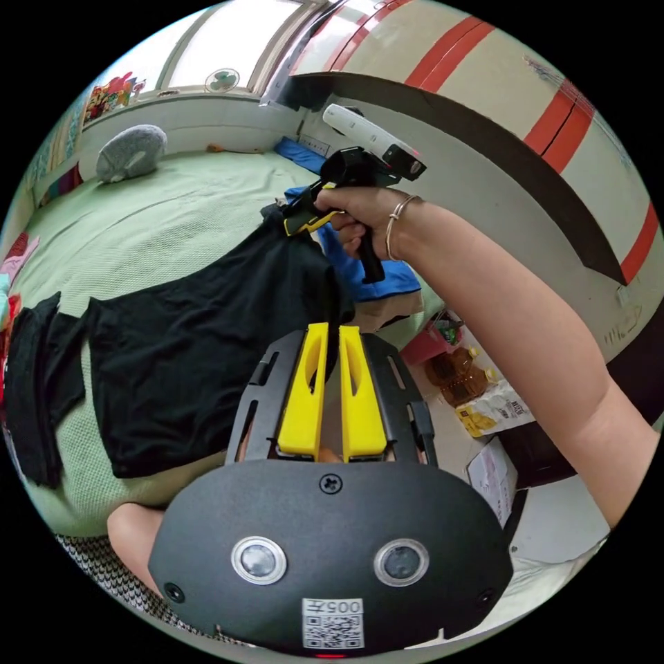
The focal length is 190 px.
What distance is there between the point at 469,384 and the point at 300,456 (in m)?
1.435

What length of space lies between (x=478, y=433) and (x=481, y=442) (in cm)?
21.3

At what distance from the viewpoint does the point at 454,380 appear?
1.175 m

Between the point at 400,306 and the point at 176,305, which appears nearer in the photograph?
the point at 176,305

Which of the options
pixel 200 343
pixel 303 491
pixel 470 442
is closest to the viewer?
pixel 303 491

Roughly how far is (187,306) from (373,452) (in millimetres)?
383

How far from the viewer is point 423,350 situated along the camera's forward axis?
1130 millimetres

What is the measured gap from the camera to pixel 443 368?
120.9cm

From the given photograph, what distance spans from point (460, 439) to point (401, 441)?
5.103 feet

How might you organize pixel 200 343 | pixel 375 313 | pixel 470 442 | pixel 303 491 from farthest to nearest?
pixel 470 442
pixel 375 313
pixel 200 343
pixel 303 491

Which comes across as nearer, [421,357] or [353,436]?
[353,436]

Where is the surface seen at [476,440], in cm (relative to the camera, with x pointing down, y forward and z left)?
(81.6, 113.6, -111.0)

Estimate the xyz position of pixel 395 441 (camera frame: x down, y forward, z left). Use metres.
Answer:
(0.040, 0.064, -0.023)

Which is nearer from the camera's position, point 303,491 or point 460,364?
point 303,491

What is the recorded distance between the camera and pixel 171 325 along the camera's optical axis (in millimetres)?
270

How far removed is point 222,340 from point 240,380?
0.077 m

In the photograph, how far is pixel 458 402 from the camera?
3.905 ft

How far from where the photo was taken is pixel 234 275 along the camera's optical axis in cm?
35.4

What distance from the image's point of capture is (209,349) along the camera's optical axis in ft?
0.930

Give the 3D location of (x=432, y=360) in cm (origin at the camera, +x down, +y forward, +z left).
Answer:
(17.2, 125.7, -69.5)

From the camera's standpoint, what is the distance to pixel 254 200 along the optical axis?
1.900 ft

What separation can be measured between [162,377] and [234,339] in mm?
138

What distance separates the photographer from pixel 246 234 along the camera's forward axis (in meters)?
0.461
